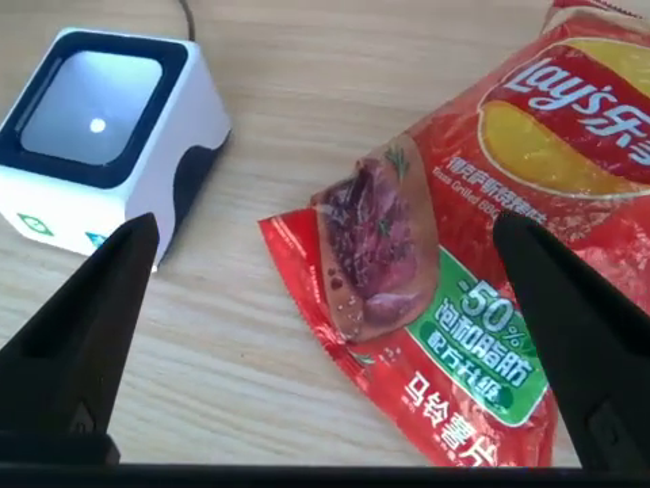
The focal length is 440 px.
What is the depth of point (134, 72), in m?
0.236
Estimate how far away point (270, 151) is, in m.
0.282
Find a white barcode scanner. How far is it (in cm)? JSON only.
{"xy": [103, 151], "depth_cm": 22.0}
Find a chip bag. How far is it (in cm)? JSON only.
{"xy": [582, 143], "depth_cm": 15.7}
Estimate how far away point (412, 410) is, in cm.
16.9
